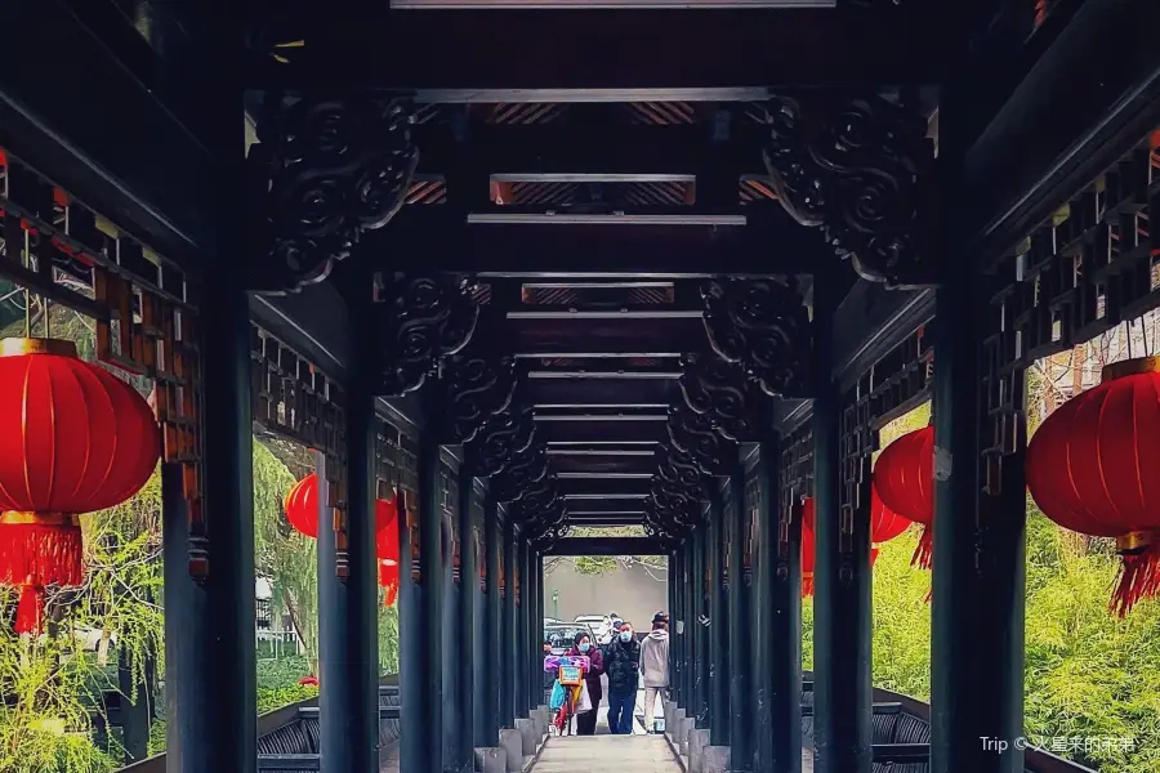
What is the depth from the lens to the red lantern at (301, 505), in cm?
770.7
